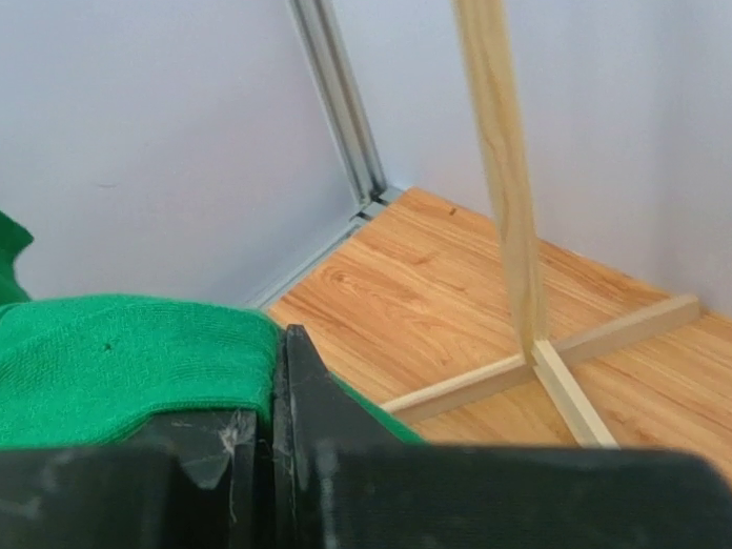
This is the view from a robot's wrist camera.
(1) What distance separates point (x=649, y=118) from the camera?
Solution: About 51.0 centimeters.
(2) What distance separates point (x=525, y=109) from the camera?
Solution: About 59.3 centimeters.
(3) What distance separates point (x=529, y=261) from the camera?
Solution: About 49.5 centimeters.
